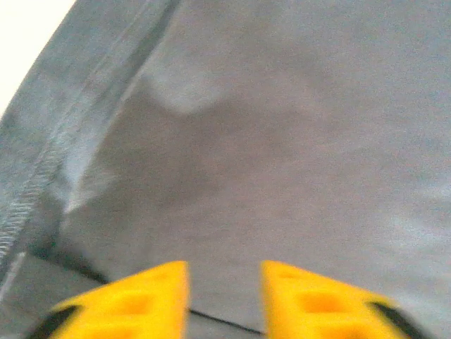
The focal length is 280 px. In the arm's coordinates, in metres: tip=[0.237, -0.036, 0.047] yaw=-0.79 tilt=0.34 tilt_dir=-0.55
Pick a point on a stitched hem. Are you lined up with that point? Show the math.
Stitched hem: pixel (42, 176)
Where the gripper would land: (197, 221)
Offset right in the image ~ -0.056 m
Offset up in the image ~ 0.029 m
Image right, in the arm's axes = (cos(yaw), sin(yaw)) = (cos(-0.79), sin(-0.79)) = (0.704, -0.710)
Image up, in the arm's axes = (-sin(yaw), cos(yaw)) = (0.710, 0.704)
Move = offset right * image right + offset up * image up = -0.056 * (0.704, -0.710) + 0.029 * (0.710, 0.704) = (-0.019, 0.060) m
Goal = tip + move = (0.237, -0.036) + (-0.019, 0.060) = (0.218, 0.024) m
Distance to move = sqrt((-0.019)**2 + 0.060**2) = 0.063 m
Lined up (within 0.02 m)? 0.063 >= 0.02, so no
